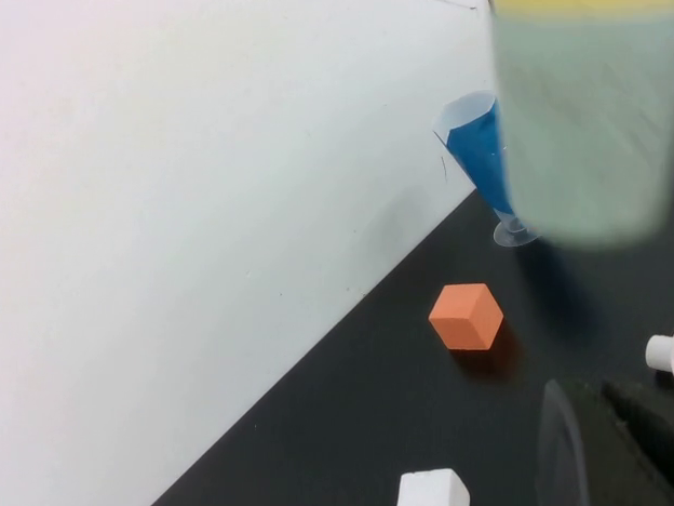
(1) Distance of the point at [73, 129] from the lens?
Solution: 502 mm.
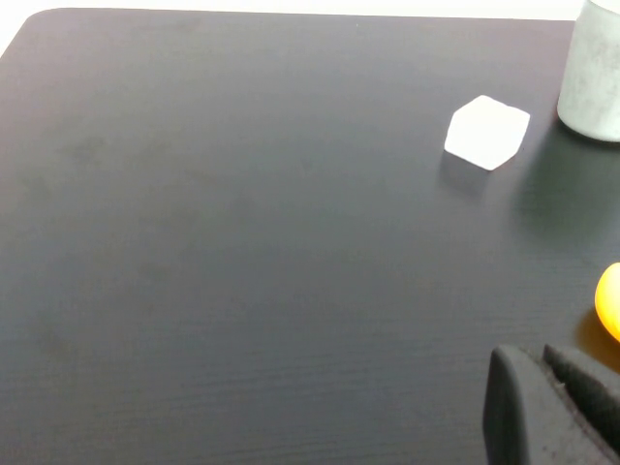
(2) Distance of the point at [564, 250] from the lens?
Solution: 313 mm.
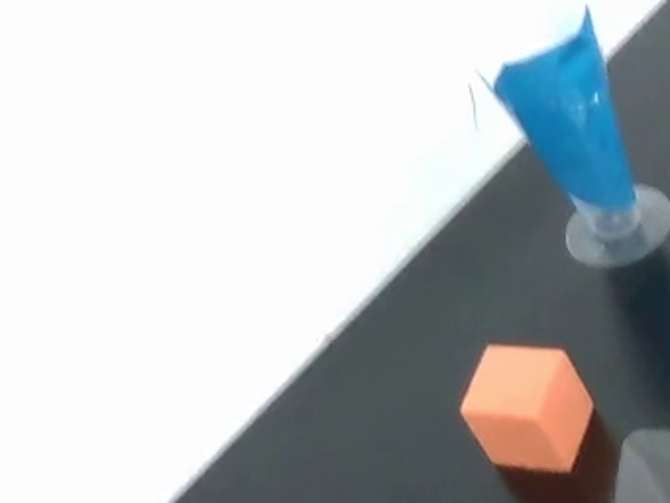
(3) Distance of the point at [557, 325] from the lens?
Solution: 607 mm.
